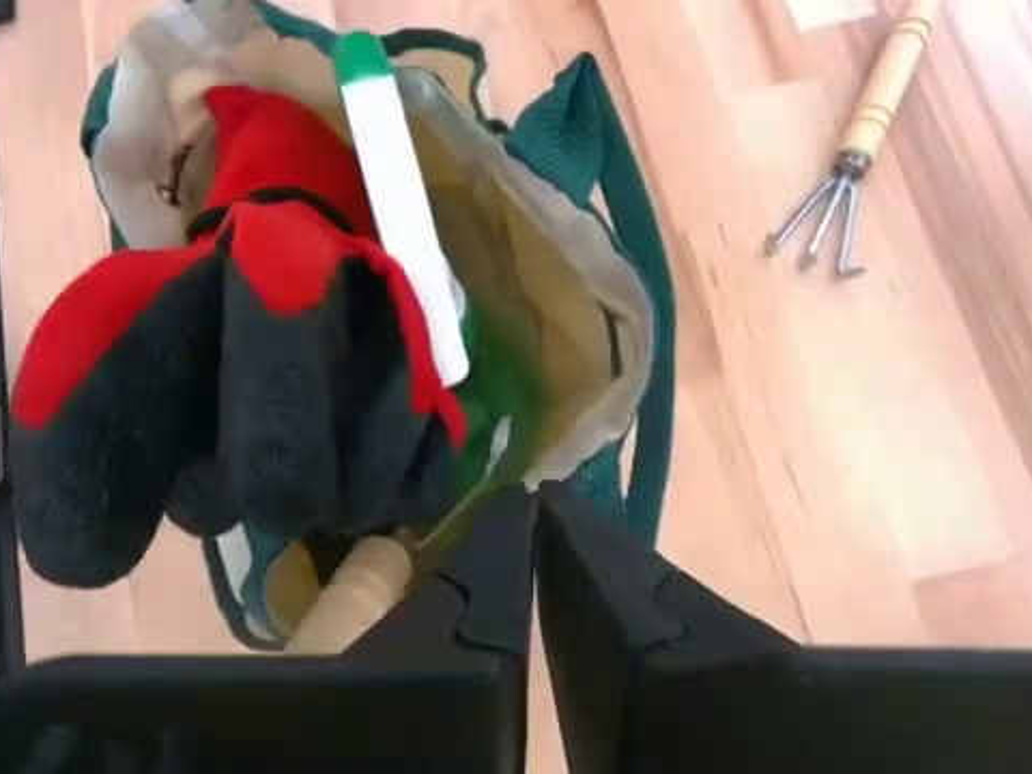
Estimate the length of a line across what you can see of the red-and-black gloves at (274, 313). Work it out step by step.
Real size: about 7.5 cm
Edges: (24, 362), (410, 287)
Apparent size = sqrt((410 - 24)^2 + (362 - 287)^2) = 393 px
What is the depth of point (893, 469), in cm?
30.0
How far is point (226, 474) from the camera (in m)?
0.10
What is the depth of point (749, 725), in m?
0.04
